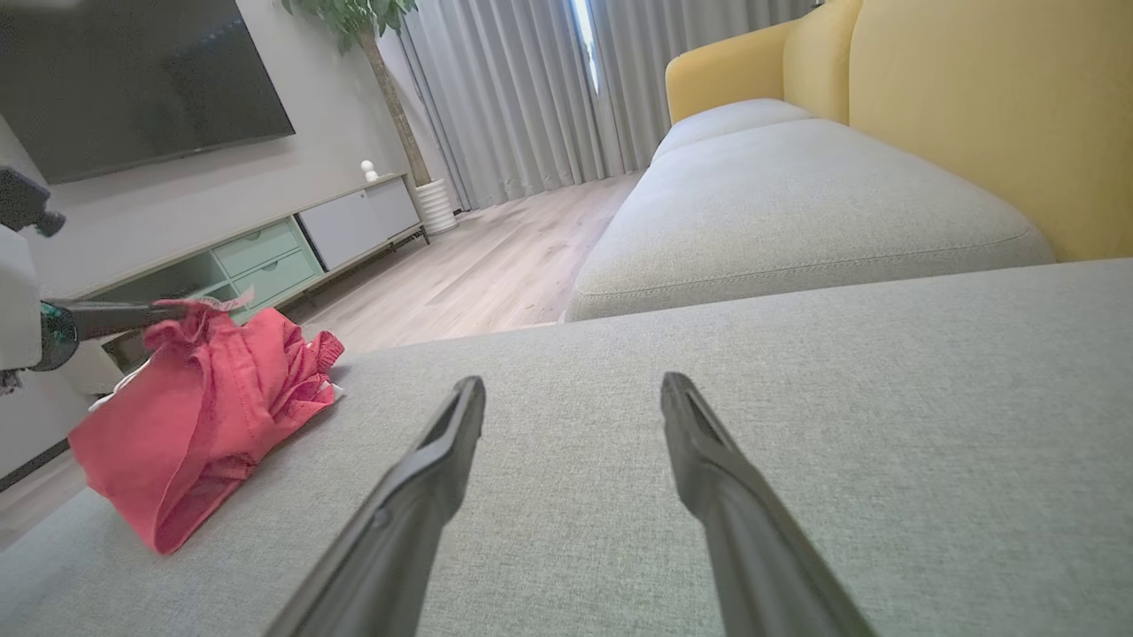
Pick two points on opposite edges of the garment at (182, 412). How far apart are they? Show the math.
Actual size ≈ 18.4 cm
Opposite edges: (98, 492), (284, 317)
Size in the image = √((284 − 98)² + (492 − 317)²) = 255 px
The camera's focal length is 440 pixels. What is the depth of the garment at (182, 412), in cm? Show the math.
Distance from the camera = focal length × actual size / size in the image = 440 × 18.4 / 255 = 31.7 cm
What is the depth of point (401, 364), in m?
0.44
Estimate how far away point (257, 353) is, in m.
0.35
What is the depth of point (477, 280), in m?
1.97
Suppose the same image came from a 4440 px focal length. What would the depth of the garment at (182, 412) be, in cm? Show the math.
Distance from the camera = focal length × actual size / size in the image = 4440 × 18.4 / 255 = 320.4 cm
